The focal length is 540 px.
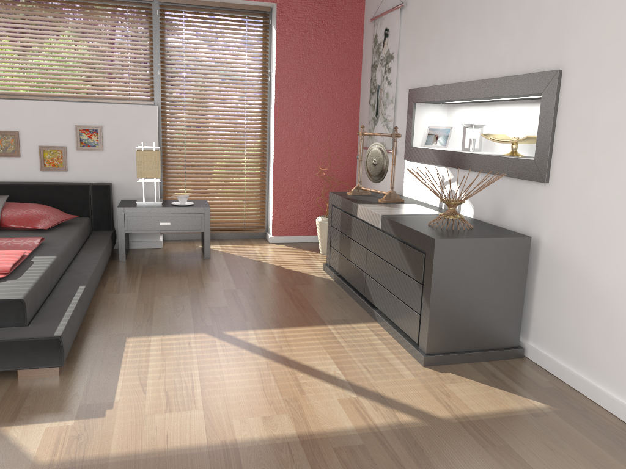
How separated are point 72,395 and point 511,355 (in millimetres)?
1985

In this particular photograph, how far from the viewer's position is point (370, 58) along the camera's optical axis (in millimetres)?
4731

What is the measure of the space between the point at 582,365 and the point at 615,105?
3.59ft

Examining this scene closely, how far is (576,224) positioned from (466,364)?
809mm

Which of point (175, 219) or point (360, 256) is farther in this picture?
point (175, 219)

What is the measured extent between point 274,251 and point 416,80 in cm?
185

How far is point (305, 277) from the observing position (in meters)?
3.94

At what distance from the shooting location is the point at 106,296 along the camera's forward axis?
3.36 meters

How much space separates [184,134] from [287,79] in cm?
105

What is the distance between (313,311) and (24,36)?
3.30 m

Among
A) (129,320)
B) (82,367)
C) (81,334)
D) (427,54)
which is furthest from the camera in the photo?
(427,54)

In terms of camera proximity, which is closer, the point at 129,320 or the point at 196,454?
the point at 196,454

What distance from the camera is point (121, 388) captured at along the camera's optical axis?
7.31 feet

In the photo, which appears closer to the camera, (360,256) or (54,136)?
(360,256)

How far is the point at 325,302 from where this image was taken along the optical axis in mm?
3398

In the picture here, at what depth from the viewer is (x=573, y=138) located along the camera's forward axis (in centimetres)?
237

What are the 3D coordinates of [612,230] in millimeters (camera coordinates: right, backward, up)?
(1199, -2167, 16)

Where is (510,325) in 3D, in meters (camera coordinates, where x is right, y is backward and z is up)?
(0.96, -2.63, -0.44)

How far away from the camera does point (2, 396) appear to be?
2.13 m

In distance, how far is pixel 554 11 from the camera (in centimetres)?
247

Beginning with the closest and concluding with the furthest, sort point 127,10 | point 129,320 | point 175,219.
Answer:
point 129,320
point 175,219
point 127,10

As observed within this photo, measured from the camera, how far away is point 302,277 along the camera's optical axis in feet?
12.9

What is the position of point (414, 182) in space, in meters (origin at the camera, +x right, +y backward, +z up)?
(0.73, -3.92, 0.38)
